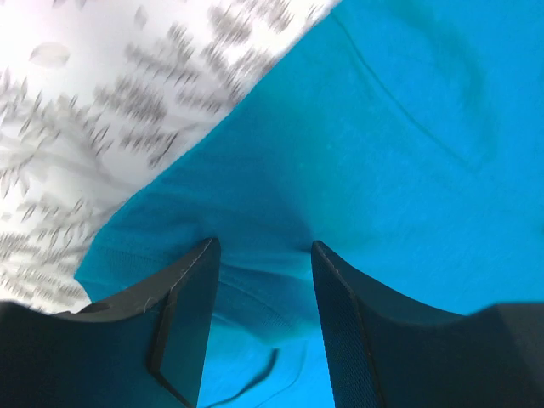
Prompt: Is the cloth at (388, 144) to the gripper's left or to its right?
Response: right

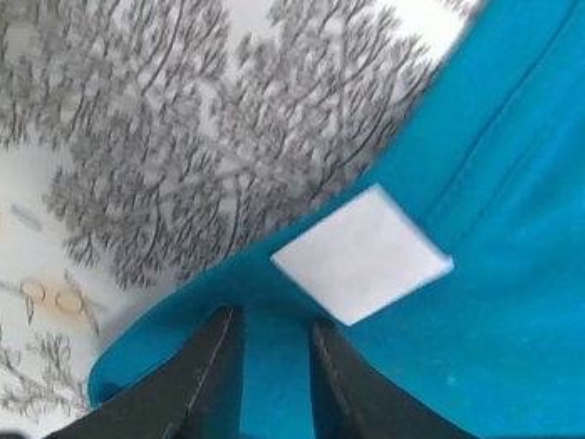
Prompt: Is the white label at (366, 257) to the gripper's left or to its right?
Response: right

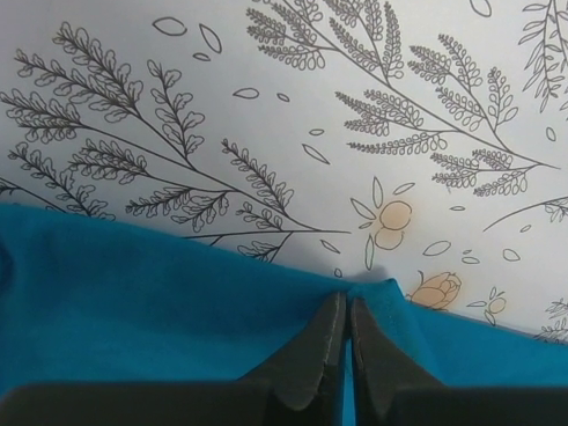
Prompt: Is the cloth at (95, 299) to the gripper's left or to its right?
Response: left

